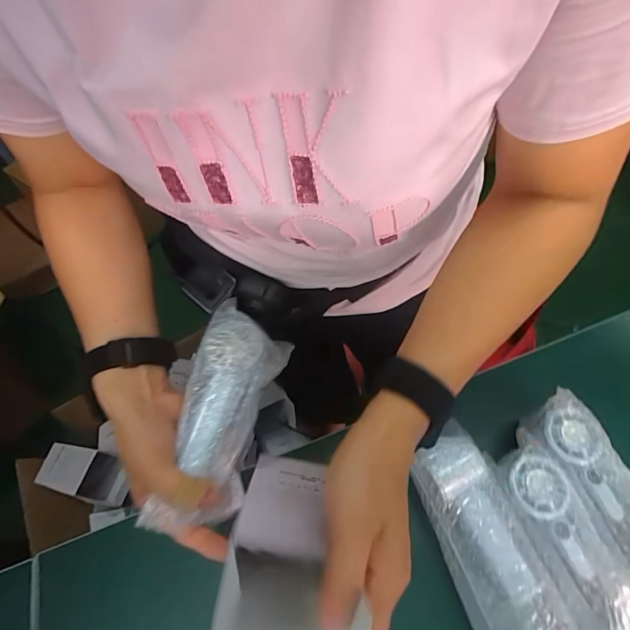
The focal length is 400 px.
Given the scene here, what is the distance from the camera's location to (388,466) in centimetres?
23.8

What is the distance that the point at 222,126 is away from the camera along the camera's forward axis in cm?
19.6

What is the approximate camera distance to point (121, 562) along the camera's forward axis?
0.461 m

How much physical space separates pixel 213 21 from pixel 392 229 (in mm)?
132

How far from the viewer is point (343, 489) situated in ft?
0.756

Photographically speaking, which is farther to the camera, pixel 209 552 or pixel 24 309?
pixel 24 309

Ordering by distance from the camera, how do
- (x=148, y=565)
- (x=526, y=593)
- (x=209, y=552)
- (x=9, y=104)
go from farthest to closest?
(x=148, y=565) > (x=526, y=593) > (x=209, y=552) > (x=9, y=104)

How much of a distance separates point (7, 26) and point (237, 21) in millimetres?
113

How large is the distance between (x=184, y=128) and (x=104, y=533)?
0.479m

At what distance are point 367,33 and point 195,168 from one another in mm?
105

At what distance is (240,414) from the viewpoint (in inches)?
12.80

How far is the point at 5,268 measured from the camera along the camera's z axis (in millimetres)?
1429

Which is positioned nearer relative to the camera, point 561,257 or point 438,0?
point 438,0

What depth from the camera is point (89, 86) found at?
19.2cm

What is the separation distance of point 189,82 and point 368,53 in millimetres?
81

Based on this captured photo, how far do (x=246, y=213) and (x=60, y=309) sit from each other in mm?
1769

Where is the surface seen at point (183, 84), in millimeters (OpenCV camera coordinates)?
(-60, -105, 181)

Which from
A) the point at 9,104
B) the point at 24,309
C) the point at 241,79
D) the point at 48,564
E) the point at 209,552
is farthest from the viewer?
the point at 24,309

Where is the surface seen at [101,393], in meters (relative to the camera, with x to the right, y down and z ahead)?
(-0.172, 0.063, 0.322)

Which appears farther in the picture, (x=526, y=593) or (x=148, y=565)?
(x=148, y=565)

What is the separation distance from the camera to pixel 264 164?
0.689 ft

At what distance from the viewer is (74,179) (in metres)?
0.354

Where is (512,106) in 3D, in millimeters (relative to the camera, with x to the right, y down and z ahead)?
(110, -116, 222)
